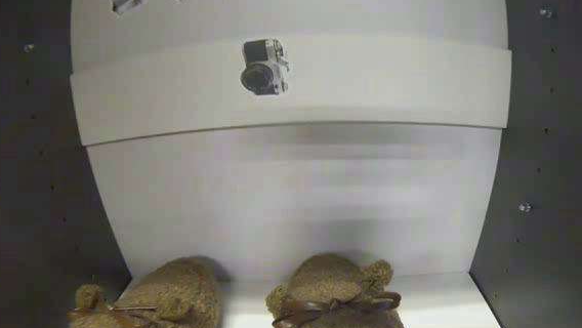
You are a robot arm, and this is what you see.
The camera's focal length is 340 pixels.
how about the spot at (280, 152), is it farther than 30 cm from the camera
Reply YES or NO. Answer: NO
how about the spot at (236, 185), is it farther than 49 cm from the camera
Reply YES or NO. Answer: NO
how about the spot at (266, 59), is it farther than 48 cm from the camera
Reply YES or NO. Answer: NO
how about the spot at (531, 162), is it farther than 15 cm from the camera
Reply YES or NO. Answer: YES
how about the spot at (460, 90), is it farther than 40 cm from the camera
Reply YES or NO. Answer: NO
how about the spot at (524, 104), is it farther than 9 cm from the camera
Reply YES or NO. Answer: YES
